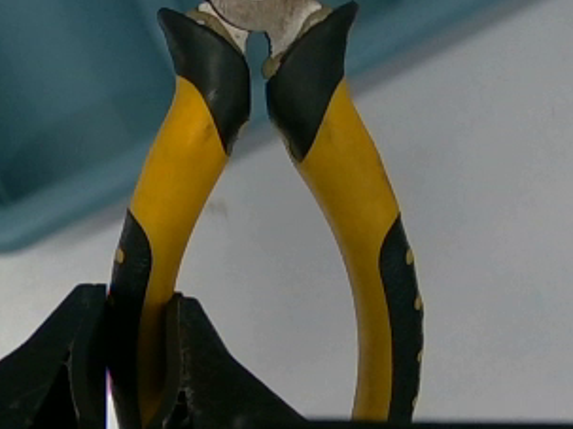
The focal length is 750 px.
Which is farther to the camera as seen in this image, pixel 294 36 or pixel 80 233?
pixel 80 233

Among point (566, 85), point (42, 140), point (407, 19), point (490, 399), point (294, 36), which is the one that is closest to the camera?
point (294, 36)

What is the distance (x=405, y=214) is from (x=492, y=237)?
49 mm

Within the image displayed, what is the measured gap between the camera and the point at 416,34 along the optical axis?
0.343 m

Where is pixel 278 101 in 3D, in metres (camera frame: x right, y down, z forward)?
(-0.002, -0.019, 0.128)

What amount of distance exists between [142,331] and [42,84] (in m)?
0.297

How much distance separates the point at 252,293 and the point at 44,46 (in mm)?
179

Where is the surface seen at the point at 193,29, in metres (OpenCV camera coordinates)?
(-0.016, -0.032, 0.126)

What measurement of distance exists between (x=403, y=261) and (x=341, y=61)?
0.038 metres

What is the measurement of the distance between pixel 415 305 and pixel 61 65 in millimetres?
311

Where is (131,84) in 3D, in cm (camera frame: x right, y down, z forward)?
(-8.5, -7.2, 40.1)

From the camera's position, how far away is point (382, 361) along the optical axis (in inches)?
5.69

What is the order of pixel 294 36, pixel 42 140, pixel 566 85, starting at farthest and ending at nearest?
1. pixel 566 85
2. pixel 42 140
3. pixel 294 36

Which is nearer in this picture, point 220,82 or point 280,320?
point 220,82

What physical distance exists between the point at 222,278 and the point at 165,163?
0.278m

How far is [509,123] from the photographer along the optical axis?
44.1cm

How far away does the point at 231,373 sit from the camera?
0.313ft

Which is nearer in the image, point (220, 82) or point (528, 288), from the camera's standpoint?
point (220, 82)

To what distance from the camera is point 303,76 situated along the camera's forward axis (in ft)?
0.416

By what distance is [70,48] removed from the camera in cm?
40.1

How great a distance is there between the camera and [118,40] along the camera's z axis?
402mm

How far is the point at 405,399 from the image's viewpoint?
0.148 meters

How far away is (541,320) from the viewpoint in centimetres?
42.6
